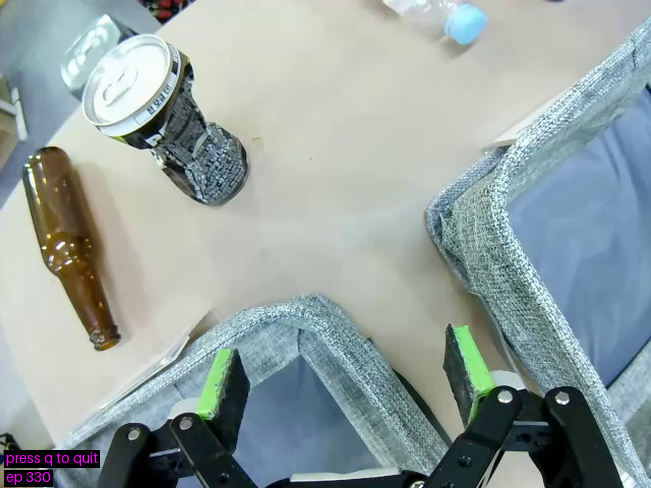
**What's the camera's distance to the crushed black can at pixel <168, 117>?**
Around 159 millimetres.

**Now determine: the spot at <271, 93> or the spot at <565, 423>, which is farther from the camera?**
The spot at <271, 93>.

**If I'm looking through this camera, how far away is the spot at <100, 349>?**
Around 245 millimetres.

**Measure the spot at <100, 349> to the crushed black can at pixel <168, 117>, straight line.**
Around 193 millimetres.

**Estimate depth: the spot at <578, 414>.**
Around 77 millimetres.

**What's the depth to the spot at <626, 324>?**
Around 203 millimetres.

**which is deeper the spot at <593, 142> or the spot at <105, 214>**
The spot at <105, 214>.

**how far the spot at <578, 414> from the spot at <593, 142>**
Around 234 millimetres.

